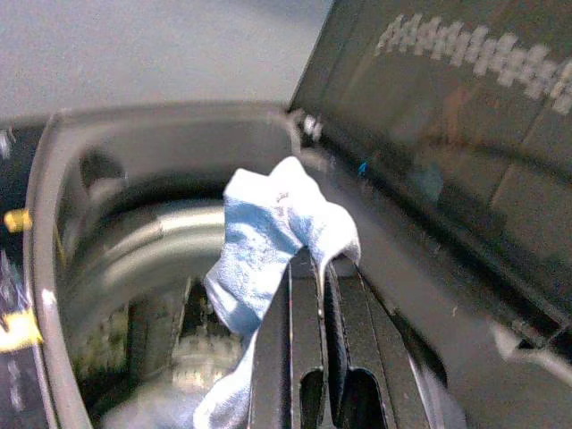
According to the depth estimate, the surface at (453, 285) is 33.0 cm from the camera.
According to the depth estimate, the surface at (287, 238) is 12.7 cm from the camera.
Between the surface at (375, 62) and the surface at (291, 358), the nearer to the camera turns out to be the surface at (291, 358).
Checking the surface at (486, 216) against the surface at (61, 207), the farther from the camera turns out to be the surface at (486, 216).
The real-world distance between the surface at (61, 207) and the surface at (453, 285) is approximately 32.7 cm.
